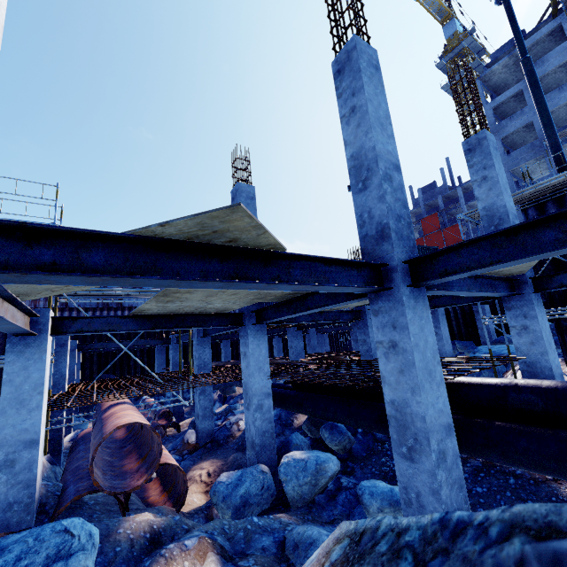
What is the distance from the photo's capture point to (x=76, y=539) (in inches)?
135

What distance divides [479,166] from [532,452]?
6.89m

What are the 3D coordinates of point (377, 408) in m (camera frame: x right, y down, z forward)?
(2.27, 3.02, 6.82)

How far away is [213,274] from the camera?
111 inches

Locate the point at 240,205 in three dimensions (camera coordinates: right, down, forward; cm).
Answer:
(-31, -57, 206)

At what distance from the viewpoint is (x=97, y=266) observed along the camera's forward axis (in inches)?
90.7

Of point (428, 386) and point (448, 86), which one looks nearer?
point (428, 386)

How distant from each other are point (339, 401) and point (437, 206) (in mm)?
70423

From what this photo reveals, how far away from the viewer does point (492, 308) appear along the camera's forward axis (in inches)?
711

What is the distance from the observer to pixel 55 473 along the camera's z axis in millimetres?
7379

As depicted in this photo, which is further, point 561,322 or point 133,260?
point 561,322

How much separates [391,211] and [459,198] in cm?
6563

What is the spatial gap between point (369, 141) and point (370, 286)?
96.6 inches

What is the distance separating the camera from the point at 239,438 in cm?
1059

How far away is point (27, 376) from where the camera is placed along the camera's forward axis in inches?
212

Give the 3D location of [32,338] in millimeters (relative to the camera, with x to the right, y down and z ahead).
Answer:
(-4907, 1082, 5539)

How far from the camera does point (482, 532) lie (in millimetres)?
583

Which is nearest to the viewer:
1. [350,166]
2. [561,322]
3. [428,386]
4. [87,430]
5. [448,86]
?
[428,386]

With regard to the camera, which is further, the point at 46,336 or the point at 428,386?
the point at 46,336

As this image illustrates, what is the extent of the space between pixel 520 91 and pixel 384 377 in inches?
1688

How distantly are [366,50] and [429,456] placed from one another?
6.53 metres

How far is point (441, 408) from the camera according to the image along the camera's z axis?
12.7ft

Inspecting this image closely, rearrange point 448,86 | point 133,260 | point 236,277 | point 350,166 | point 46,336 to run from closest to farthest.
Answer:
point 133,260 < point 236,277 < point 350,166 < point 46,336 < point 448,86
